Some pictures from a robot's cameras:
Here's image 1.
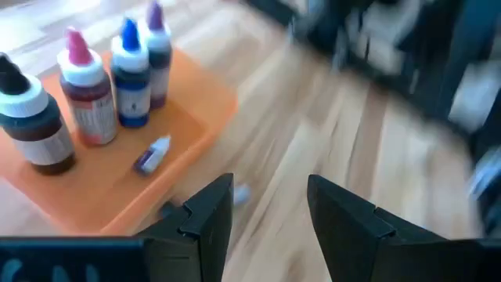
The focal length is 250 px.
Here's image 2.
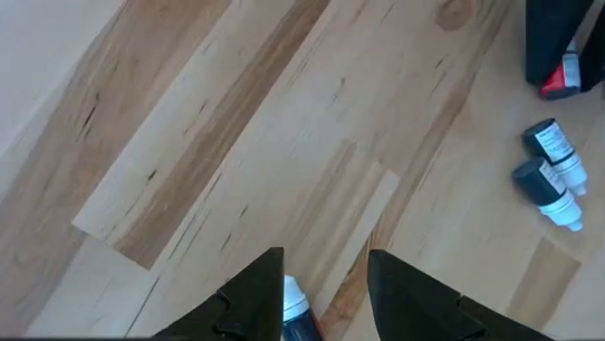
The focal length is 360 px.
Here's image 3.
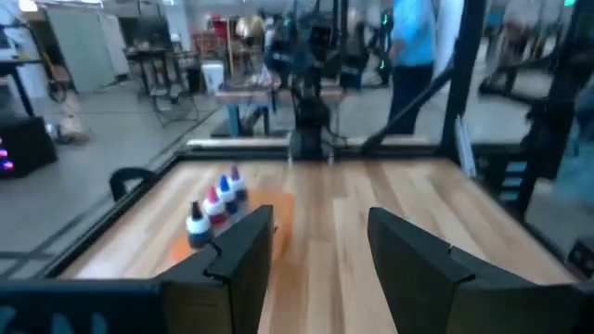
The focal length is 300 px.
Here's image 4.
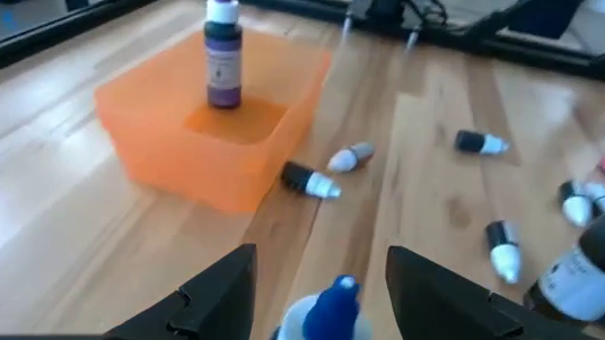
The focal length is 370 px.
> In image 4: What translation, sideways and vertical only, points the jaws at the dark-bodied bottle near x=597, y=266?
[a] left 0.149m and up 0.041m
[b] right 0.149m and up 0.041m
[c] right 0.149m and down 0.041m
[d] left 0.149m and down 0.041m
[c] right 0.149m and down 0.041m
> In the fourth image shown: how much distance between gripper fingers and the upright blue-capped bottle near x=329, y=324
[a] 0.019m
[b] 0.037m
[a] 0.019m
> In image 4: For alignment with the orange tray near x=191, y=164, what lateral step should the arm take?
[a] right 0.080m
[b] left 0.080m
[b] left 0.080m
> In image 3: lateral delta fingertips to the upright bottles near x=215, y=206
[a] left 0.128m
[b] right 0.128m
[a] left 0.128m
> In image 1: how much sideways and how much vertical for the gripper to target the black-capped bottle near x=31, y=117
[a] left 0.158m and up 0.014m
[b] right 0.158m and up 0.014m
[a] left 0.158m and up 0.014m
